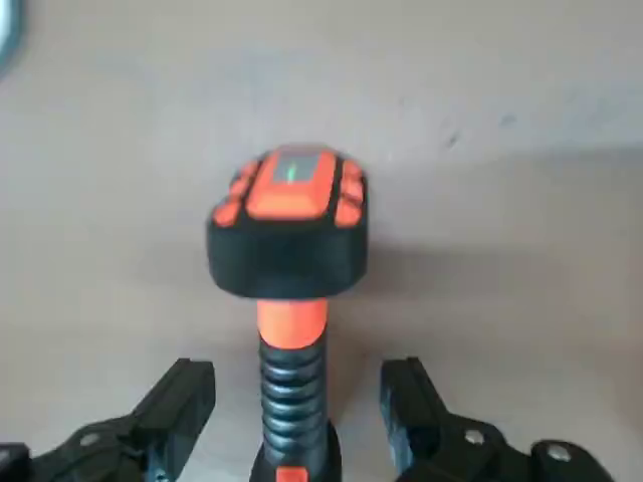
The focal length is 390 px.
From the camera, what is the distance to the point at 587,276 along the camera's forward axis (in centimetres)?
23.4

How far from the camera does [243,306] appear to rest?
0.24 m

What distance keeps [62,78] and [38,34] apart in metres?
0.03

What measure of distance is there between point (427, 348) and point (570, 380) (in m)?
0.09

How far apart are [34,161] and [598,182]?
0.34 m

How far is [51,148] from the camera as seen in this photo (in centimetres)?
23.9

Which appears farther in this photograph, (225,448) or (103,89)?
(225,448)

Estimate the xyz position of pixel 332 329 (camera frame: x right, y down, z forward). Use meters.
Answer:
(0.005, 0.053, 0.244)

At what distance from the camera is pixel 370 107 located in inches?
8.97

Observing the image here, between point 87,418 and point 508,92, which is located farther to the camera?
point 87,418

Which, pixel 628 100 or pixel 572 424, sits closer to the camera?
pixel 628 100

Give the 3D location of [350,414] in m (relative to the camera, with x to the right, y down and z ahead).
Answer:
(0.016, 0.109, 0.250)

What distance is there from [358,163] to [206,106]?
0.318 feet

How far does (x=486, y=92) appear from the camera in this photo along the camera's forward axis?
22.4 centimetres

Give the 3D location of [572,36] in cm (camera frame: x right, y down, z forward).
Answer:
(14.1, -11.9, 21.9)

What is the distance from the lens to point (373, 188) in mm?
233

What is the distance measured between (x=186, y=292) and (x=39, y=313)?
0.328ft

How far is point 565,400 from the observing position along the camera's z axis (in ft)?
0.80

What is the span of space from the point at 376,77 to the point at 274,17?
6.9 centimetres

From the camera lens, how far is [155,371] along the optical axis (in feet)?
0.83

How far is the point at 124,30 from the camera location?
9.03 inches
